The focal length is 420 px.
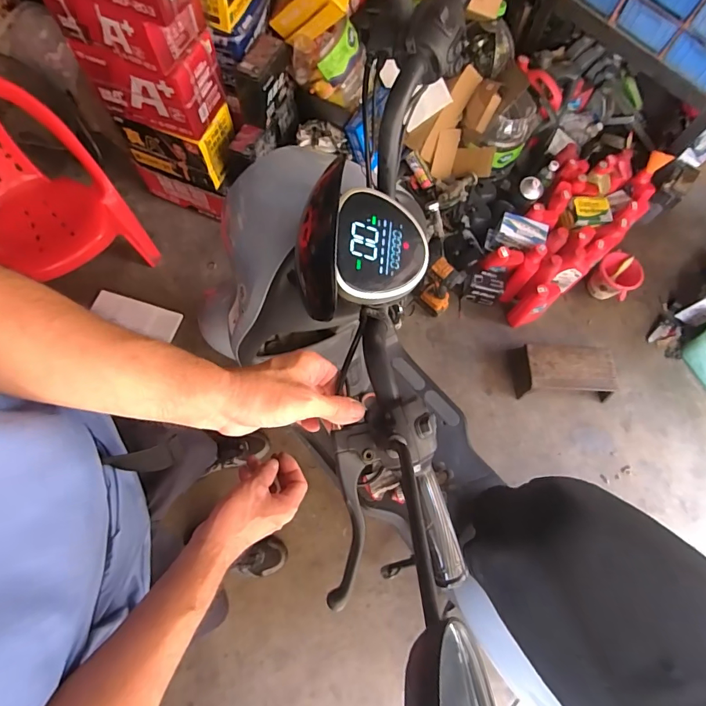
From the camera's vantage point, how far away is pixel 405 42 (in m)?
0.41

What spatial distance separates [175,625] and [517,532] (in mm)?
492

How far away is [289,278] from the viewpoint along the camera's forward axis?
0.54 metres

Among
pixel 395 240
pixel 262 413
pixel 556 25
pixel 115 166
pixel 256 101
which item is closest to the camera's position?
pixel 262 413

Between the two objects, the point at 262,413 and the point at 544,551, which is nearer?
the point at 262,413

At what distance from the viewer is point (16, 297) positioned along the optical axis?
289mm

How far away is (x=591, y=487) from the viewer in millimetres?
694

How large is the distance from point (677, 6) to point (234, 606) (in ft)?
7.91

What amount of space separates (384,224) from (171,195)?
1.52 metres

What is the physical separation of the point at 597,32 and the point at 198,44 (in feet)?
5.29

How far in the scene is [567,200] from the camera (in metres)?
1.58

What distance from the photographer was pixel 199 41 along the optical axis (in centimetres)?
116.9

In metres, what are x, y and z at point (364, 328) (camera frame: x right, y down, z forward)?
(0.013, -0.028, 0.467)

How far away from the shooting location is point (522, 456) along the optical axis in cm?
142.3

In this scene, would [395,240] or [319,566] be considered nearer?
[395,240]

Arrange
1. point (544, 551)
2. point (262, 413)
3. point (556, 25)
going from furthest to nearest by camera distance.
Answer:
point (556, 25) > point (544, 551) > point (262, 413)

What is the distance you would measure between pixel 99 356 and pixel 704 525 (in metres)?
1.82

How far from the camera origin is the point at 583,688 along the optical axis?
0.54 meters

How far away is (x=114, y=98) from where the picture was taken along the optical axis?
1.28m

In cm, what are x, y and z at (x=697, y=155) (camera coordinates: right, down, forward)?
(143.0, -82.1, 173.1)

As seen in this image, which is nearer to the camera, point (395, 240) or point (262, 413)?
point (262, 413)

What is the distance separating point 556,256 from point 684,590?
1.17 meters

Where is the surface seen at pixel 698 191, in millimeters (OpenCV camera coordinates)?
(1610, -750, 1943)
